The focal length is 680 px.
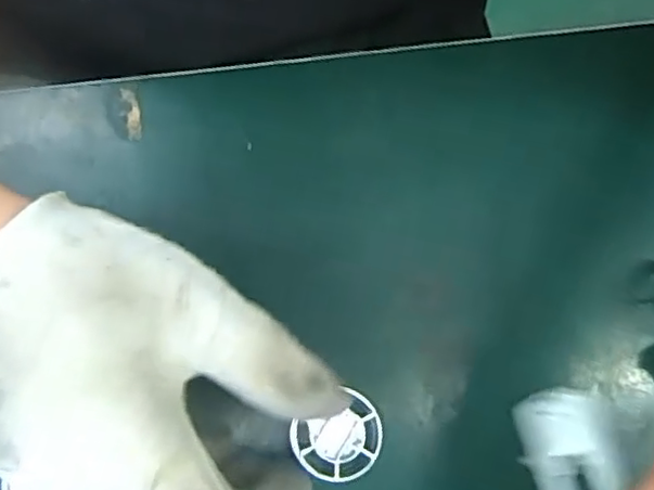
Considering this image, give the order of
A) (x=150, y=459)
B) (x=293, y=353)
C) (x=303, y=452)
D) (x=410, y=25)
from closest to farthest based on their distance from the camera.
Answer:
1. (x=150, y=459)
2. (x=293, y=353)
3. (x=303, y=452)
4. (x=410, y=25)

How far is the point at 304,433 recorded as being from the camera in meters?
0.299

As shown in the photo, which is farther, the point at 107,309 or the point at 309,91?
the point at 309,91

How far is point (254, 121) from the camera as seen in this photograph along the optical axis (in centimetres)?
33.1

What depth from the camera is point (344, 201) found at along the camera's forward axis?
1.078ft

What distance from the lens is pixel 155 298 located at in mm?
198

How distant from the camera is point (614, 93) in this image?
0.371 metres

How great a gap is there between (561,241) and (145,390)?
0.804 ft

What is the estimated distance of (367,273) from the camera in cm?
32.5

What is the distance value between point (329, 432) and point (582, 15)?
1268 mm

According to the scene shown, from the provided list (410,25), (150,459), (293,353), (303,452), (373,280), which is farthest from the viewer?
(410,25)

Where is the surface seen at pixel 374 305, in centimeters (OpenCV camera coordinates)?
(2.1, 2.8, 32.4)

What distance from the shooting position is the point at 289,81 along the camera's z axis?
337 mm

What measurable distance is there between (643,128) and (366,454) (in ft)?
0.733

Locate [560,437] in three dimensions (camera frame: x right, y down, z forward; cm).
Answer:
(8.6, 7.2, 26.8)

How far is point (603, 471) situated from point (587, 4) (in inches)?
50.14

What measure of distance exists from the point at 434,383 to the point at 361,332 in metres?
0.041

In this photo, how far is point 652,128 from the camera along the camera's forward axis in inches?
14.77

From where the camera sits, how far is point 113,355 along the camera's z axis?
0.609 ft

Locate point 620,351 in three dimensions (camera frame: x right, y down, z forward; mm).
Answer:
(143, 53, 354)

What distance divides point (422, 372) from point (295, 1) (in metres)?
0.225

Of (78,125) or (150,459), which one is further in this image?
(78,125)

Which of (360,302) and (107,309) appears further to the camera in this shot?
(360,302)
